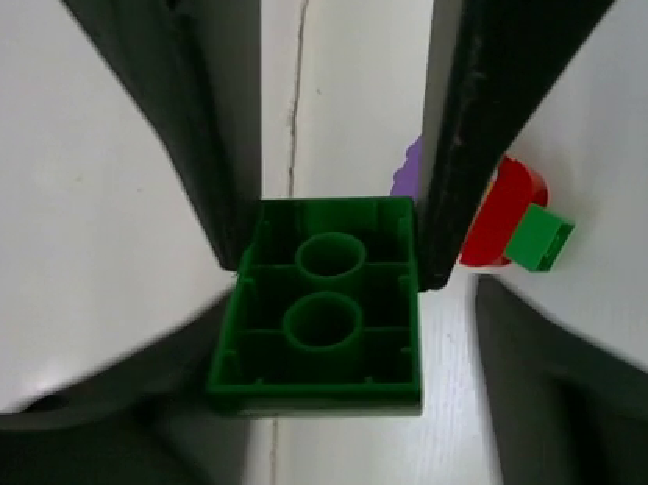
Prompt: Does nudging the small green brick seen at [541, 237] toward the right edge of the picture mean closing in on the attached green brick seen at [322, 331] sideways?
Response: no

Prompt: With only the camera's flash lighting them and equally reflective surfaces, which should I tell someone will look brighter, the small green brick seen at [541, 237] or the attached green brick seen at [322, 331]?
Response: the attached green brick

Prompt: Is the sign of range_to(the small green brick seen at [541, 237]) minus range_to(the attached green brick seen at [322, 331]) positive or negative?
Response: positive

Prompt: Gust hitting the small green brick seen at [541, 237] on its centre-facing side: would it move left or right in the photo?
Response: right

